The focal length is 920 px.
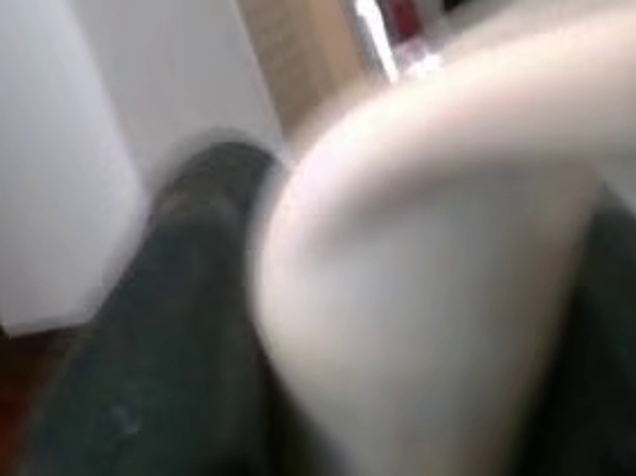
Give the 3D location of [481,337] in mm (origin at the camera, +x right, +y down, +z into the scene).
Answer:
(11, 6, 61)

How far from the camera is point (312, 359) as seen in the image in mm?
63

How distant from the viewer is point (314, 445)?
69 mm

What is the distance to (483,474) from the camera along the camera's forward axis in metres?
0.071

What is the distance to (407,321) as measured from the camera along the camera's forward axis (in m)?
0.060

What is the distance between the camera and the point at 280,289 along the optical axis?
0.061 metres

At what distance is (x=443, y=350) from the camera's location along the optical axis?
0.061 metres

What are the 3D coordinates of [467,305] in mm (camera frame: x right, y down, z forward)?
(10, 4, 60)

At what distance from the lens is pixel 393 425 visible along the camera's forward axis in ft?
0.216

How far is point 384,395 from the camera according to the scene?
0.210ft

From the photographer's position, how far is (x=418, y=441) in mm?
67

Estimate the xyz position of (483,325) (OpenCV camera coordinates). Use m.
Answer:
(0.011, 0.006, 0.061)
